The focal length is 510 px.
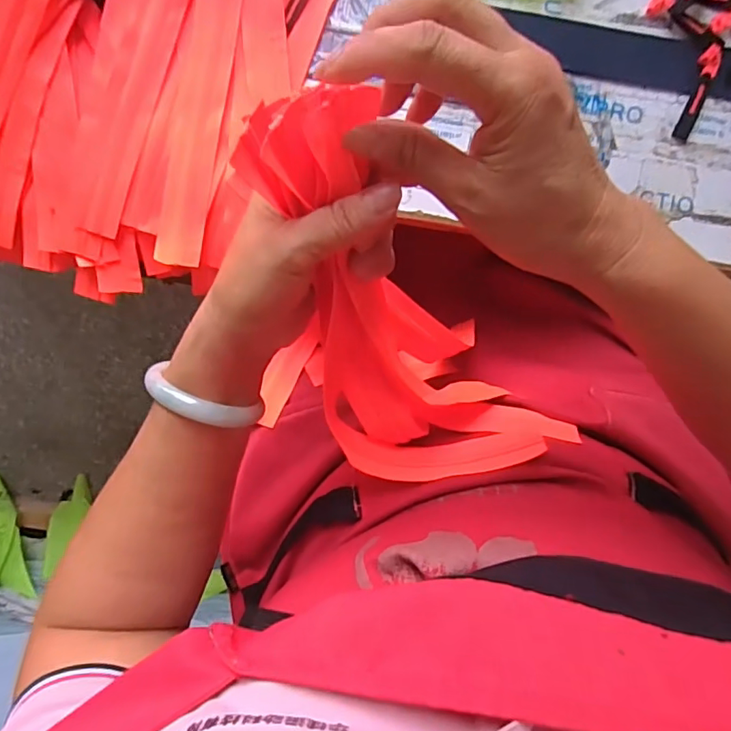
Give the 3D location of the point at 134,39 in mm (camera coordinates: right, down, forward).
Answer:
(-164, -231, 359)

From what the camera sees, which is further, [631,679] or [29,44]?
[29,44]

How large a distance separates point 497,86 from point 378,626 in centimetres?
22.4

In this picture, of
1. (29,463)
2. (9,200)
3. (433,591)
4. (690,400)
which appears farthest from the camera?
(29,463)

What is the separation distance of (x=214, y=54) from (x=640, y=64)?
1.056 feet

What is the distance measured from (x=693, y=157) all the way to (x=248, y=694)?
0.462m

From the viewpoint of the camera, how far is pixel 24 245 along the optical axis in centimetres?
38.9

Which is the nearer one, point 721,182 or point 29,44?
point 29,44

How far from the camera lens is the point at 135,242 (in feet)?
1.293

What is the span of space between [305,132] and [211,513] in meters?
0.226

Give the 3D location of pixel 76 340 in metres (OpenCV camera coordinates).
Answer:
(-0.641, -0.055, 1.117)

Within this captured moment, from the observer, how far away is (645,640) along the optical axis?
19.4 centimetres

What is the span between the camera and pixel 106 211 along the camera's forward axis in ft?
1.240

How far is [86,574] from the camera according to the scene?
0.285 meters

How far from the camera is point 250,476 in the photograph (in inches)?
16.68

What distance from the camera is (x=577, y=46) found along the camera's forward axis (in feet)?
1.287

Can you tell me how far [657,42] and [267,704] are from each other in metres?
0.502

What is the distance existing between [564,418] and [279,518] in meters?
0.244

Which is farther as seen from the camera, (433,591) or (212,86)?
(212,86)

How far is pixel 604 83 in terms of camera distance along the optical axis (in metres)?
0.392

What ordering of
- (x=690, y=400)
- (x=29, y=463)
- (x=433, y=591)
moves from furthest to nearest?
(x=29, y=463)
(x=690, y=400)
(x=433, y=591)

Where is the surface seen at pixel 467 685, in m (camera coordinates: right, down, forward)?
(0.039, 0.122, 0.193)

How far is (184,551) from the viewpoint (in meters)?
0.303
